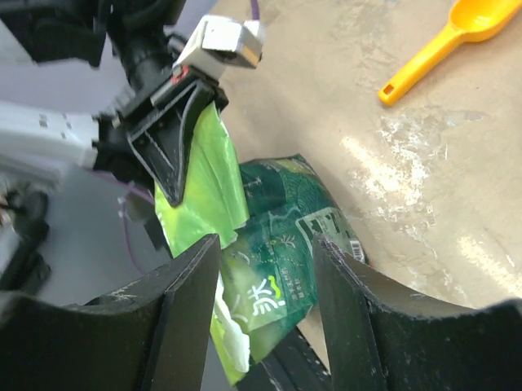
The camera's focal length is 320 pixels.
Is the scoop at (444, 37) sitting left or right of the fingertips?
right
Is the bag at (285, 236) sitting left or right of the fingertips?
right
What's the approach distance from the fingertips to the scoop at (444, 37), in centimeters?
30.9 cm
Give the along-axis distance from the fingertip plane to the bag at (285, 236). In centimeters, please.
8.9 cm
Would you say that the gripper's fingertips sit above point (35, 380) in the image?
yes
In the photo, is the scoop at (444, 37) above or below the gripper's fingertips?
above
